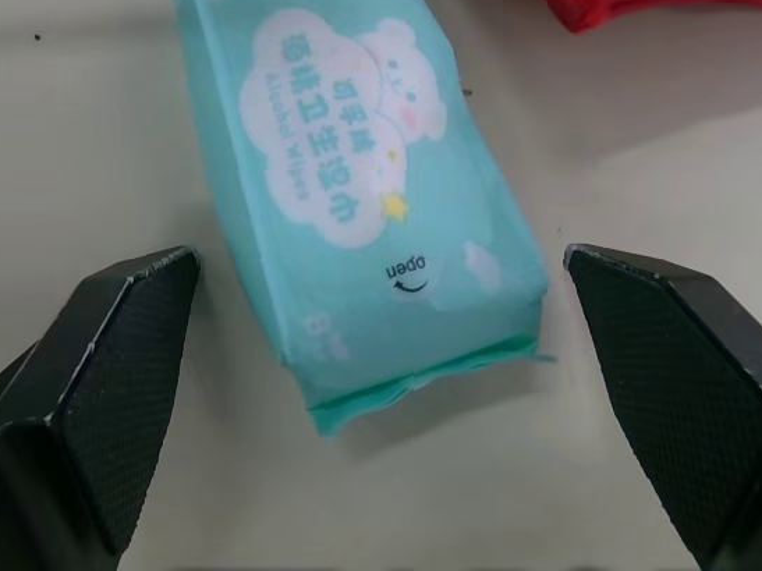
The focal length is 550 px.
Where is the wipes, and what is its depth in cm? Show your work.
Position in the image: (346, 139)
Opposite edges: (214, 193), (464, 97)
Size in pixels = √((464 - 214)² + (193 - 97)²) = 268 px
True size ≈ 4.7 cm
Depth = focal length × true size / size in pixels = 550 × 4.7 / 268 = 9.6 cm
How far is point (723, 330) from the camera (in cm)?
6.4
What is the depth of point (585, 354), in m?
0.101
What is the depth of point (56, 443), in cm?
5.6
